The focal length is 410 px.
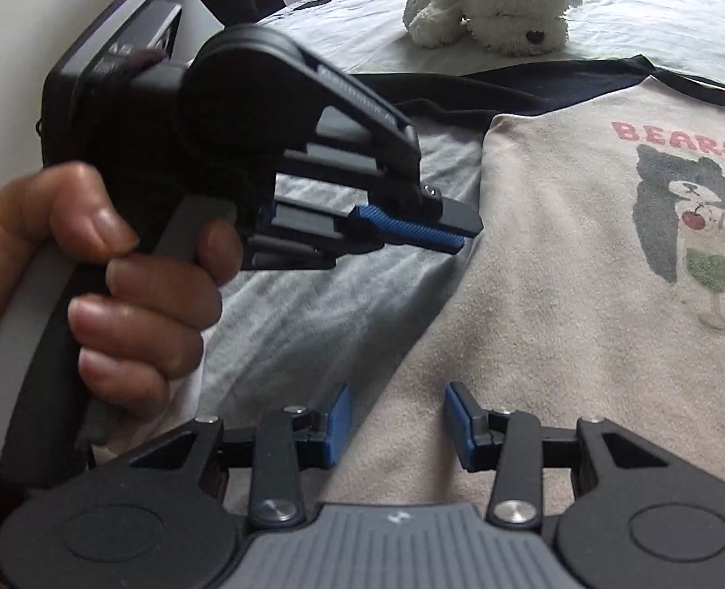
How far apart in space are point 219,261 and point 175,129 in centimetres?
4.6

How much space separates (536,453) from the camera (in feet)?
0.236

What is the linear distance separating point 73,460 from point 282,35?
0.136 metres

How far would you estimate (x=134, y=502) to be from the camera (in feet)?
0.178

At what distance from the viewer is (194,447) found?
0.075 m

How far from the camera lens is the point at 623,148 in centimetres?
22.1

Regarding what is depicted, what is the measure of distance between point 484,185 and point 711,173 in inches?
6.39

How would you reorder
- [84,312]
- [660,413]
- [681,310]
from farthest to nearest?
[681,310] > [660,413] > [84,312]

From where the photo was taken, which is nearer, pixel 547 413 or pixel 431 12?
pixel 547 413

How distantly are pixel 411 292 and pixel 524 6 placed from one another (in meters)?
0.360

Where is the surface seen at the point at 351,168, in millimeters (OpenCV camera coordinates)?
(-4, -47, 147)

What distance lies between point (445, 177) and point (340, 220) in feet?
0.325

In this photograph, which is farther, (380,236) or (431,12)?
(431,12)

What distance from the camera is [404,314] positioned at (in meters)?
0.195

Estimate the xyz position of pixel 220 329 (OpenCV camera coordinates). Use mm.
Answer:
(-83, 20, 227)

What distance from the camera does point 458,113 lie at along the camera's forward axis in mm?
287

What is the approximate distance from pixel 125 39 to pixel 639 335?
0.766 feet

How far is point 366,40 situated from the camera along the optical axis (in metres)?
0.526

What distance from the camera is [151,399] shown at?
103mm

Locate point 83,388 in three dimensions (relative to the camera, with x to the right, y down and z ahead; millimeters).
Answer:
(-77, 25, 90)

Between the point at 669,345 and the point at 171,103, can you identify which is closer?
the point at 171,103

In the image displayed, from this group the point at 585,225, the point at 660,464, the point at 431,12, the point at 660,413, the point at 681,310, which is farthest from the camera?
the point at 431,12

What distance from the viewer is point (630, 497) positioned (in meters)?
0.050
